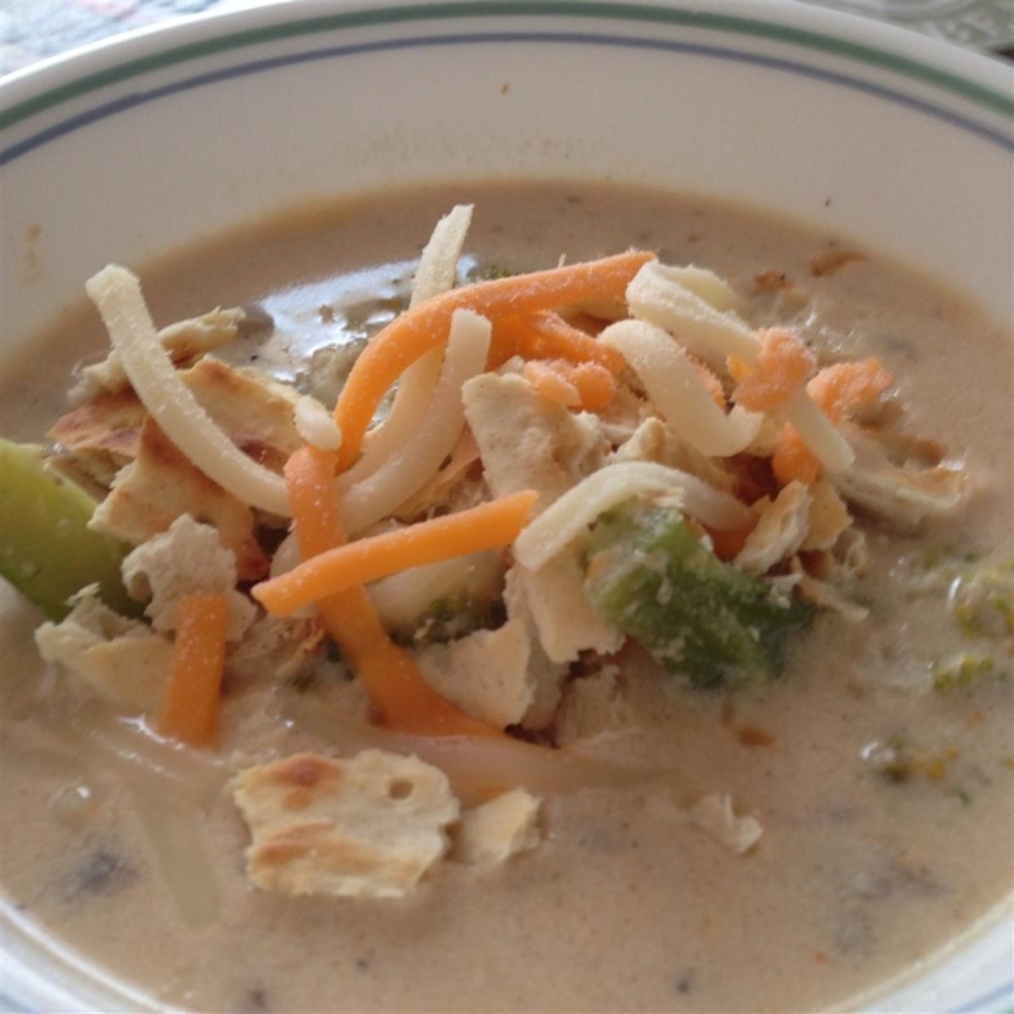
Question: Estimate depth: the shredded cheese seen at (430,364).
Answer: Close to 22cm.

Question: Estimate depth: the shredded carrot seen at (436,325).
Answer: Close to 22cm.

